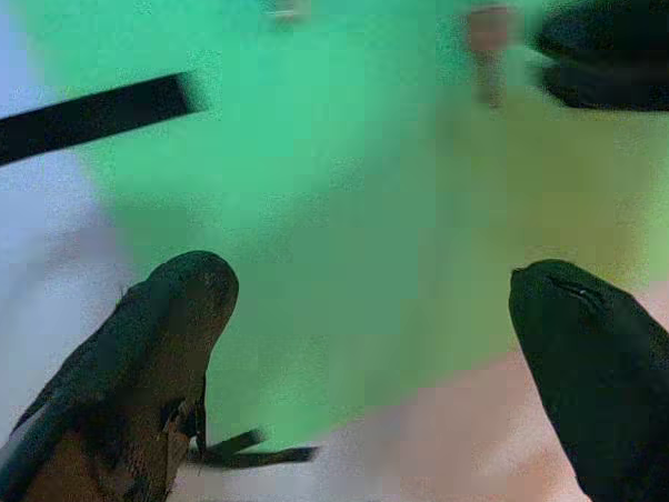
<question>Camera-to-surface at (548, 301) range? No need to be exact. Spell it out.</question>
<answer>Eighty-seven millimetres</answer>
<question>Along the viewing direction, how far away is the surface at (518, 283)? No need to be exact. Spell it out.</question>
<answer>One hundred one millimetres</answer>
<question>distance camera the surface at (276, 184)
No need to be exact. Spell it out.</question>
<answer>Two hundred twenty-five millimetres</answer>
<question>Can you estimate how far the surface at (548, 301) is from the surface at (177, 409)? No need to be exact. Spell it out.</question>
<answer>Seventy millimetres</answer>
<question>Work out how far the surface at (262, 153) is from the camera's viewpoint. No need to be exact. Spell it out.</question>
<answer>Two hundred fourteen millimetres</answer>
